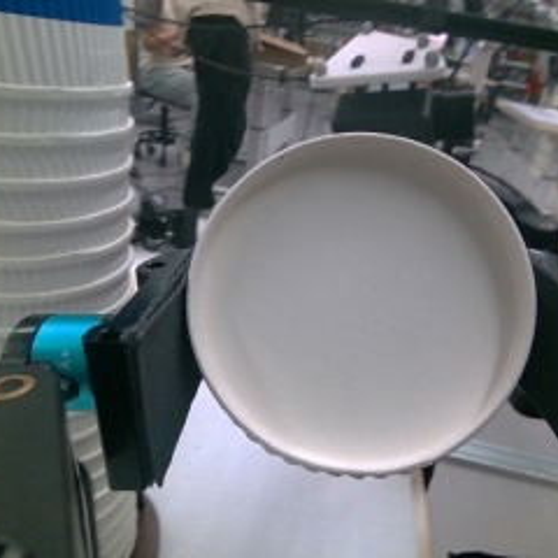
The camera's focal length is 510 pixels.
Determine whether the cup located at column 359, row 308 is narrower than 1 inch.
No.
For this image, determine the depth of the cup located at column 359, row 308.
9.7 centimetres.
